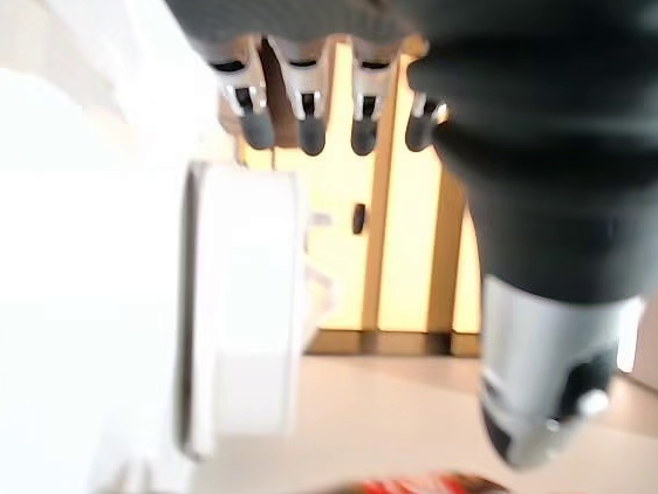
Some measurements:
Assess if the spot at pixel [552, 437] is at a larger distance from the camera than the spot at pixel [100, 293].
nope
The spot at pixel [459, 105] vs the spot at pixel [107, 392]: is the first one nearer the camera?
yep
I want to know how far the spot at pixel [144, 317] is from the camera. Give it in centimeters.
17.1 cm from the camera.
